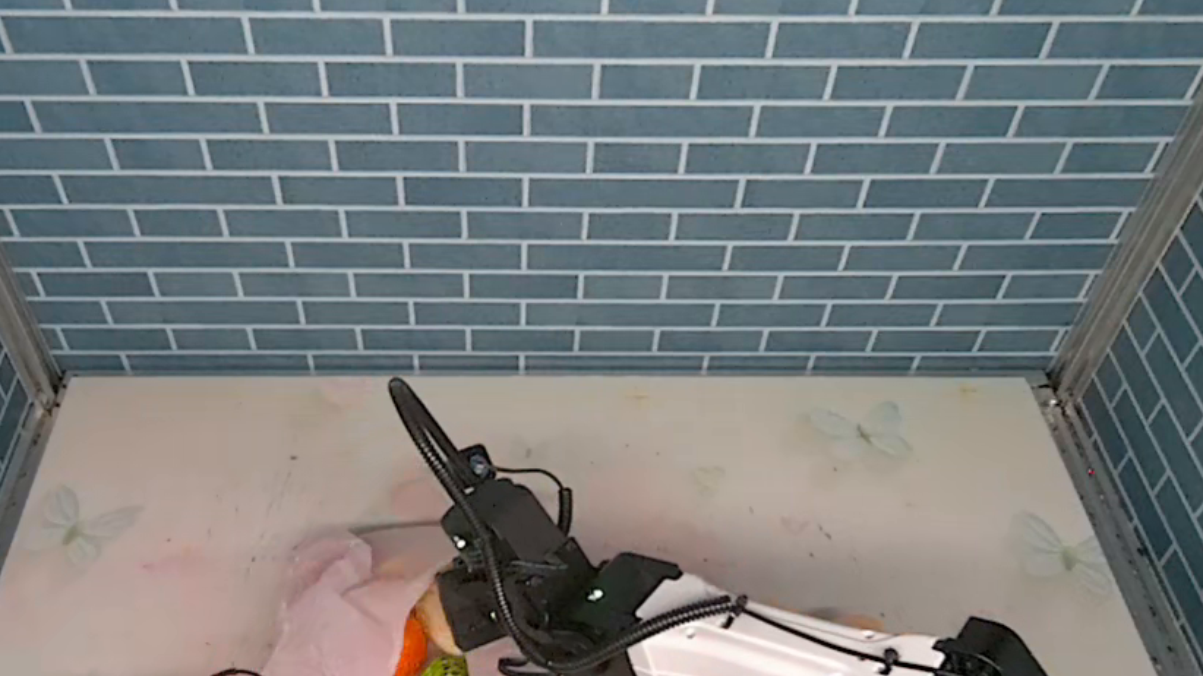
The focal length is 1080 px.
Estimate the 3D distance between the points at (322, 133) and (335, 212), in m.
0.091
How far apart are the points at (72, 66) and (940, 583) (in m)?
0.958
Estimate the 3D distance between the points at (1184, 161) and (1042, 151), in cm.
12.9
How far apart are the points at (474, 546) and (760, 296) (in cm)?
61.8
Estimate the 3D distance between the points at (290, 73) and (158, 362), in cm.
42.6
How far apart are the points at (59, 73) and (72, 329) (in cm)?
32.6
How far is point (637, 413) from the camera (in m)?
1.216
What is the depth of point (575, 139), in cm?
103.4
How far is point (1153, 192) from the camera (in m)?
1.078
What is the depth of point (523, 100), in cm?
100.6
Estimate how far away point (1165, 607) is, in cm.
110.2
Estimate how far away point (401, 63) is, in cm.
97.1
